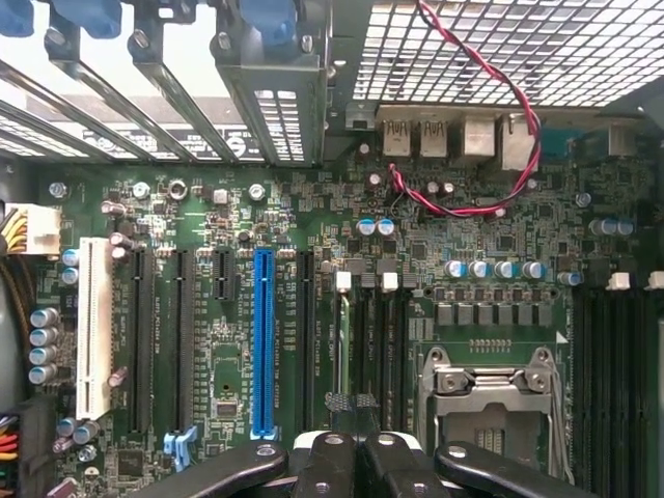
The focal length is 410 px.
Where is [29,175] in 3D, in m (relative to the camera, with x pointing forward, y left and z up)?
(0.203, 0.151, 0.039)

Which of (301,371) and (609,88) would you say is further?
(301,371)

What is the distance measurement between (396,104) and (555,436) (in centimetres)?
18.6

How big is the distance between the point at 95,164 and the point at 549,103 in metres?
0.218

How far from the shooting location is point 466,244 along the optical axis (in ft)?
0.697

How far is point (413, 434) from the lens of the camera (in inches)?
8.17

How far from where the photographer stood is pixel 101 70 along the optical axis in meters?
0.108

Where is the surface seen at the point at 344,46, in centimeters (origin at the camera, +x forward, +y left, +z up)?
(12.8, -0.4, 6.6)

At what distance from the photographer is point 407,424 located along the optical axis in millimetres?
207

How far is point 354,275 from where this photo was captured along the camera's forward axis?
204 millimetres

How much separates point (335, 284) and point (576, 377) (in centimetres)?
13.6

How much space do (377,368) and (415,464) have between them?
122mm

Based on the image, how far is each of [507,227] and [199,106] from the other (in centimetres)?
16.2

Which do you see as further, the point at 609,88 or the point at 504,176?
the point at 504,176

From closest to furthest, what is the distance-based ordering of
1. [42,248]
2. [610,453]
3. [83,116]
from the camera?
[83,116]
[42,248]
[610,453]

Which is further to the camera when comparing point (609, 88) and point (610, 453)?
point (610, 453)

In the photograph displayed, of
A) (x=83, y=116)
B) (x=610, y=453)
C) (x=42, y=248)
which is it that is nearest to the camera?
(x=83, y=116)

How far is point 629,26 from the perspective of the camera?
11.6 centimetres

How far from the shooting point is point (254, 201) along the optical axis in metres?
0.209

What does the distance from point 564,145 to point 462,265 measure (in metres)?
0.084

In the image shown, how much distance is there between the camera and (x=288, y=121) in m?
0.141

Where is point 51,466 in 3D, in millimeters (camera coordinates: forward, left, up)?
(198, 137, -104)

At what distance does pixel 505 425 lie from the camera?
20.8 centimetres
